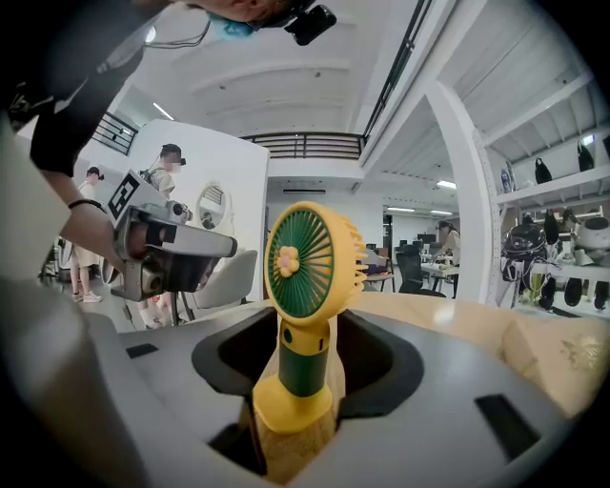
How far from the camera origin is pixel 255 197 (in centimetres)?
167.7

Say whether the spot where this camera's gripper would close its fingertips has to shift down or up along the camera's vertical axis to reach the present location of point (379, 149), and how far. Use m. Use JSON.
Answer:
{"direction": "up", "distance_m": 1.609}

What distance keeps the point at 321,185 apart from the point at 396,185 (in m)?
2.11

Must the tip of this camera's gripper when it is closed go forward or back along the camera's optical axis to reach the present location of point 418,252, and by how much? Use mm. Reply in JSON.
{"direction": "forward", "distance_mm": 1765}

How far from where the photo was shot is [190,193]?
5.624 ft

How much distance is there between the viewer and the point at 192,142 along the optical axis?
1.75m

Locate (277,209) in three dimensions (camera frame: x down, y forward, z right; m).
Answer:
(-0.940, 4.209, -0.832)

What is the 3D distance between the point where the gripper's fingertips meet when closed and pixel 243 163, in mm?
2075

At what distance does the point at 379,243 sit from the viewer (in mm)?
4006

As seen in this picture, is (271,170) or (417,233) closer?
(271,170)

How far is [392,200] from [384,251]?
2110 mm

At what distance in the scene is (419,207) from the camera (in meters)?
4.54

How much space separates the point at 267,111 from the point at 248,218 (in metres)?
5.64

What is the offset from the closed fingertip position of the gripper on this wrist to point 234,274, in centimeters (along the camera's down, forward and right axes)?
(11.3, 54.4, -33.6)

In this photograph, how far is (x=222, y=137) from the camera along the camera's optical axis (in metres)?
1.71

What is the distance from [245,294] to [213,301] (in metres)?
0.19

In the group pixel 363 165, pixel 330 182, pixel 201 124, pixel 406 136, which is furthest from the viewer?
pixel 201 124

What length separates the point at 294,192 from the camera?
3.99 m

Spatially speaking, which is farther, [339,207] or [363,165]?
[339,207]

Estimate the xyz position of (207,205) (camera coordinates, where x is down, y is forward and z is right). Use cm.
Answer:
(-47.5, 169.8, -132.2)

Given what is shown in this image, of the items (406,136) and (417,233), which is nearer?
(406,136)

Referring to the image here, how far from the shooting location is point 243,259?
0.68m

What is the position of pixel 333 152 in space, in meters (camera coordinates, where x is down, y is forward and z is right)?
(-2.158, 3.167, 0.664)

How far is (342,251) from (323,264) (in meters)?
0.01

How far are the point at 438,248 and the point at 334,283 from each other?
210.38 inches

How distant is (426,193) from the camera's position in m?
3.64

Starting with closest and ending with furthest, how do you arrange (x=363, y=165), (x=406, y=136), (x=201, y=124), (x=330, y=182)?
(x=406, y=136)
(x=363, y=165)
(x=330, y=182)
(x=201, y=124)
